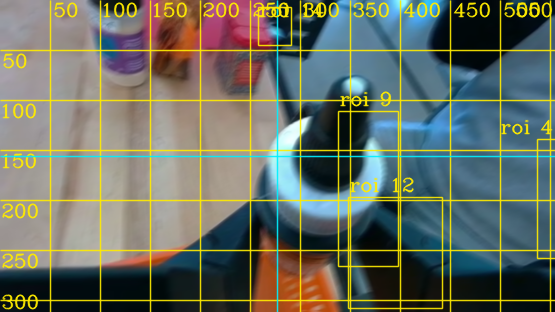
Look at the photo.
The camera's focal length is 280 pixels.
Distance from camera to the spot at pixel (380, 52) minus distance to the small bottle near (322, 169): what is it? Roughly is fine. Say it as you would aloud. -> Two hundred seventeen centimetres
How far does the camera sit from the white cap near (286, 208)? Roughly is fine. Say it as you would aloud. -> Seven centimetres
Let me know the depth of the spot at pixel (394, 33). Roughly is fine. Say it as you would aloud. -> Two hundred fifty-two centimetres
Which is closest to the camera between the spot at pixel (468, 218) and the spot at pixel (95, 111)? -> The spot at pixel (95, 111)
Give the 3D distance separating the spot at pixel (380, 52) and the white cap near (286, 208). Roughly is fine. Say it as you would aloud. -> Two hundred forty-seven centimetres
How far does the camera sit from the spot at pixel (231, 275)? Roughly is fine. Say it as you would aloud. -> Six centimetres
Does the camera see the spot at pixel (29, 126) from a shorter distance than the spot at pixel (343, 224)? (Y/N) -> N
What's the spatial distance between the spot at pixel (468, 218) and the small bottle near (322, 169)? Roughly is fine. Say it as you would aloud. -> Seventy centimetres
